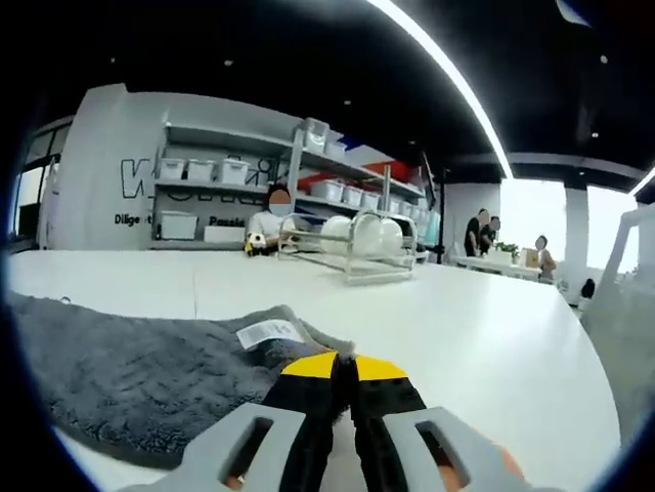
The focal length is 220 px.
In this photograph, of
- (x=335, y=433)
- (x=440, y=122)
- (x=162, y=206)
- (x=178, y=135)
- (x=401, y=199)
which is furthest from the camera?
(x=401, y=199)

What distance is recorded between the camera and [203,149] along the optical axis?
1966 mm

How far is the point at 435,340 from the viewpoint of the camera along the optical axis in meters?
0.23

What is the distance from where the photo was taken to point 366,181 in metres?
3.50

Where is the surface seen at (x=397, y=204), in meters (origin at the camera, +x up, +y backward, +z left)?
(0.846, -3.383, -0.936)

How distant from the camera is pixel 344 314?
1.003ft

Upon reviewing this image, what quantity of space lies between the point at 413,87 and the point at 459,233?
421.5cm

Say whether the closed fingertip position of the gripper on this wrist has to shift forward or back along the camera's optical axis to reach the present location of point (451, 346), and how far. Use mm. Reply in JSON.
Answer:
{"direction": "forward", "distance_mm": 82}

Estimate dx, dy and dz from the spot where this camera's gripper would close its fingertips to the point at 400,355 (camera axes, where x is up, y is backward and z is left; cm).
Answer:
(-4.4, -6.9, -5.0)

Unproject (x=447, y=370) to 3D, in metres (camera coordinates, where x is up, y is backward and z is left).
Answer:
(-0.106, -0.163, -0.100)

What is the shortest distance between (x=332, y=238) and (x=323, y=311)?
0.24 metres

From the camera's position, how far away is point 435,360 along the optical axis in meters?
0.18

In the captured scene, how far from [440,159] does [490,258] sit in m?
2.87

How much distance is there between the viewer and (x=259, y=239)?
34.85 inches

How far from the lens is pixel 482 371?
6.02 inches

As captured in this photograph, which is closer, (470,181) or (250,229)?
(250,229)

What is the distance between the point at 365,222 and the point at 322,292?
0.624 feet

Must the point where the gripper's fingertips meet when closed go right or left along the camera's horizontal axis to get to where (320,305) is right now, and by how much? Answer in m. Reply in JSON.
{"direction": "left", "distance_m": 0.042}

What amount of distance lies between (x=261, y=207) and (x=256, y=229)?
105.4cm

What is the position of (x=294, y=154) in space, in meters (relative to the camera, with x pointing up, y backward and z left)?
(1.090, -2.096, 0.491)

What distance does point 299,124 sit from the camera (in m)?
2.33

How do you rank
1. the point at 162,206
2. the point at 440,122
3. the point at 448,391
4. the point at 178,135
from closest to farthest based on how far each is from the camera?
the point at 448,391
the point at 178,135
the point at 162,206
the point at 440,122

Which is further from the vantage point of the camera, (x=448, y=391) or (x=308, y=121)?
(x=308, y=121)

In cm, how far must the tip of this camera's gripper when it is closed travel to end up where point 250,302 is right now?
23.5

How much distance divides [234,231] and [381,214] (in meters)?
1.95

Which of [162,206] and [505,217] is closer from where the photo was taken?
[162,206]

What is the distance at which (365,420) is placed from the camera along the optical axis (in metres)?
0.06
